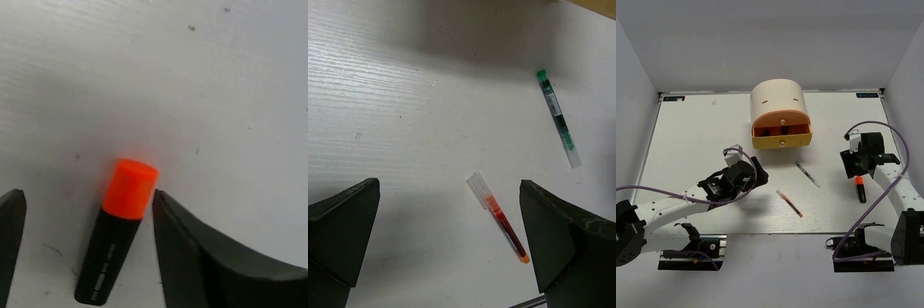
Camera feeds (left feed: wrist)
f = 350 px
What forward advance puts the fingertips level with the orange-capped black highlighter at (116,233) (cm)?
1.8 centimetres
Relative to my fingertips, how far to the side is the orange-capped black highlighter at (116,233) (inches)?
right: 0.6 inches
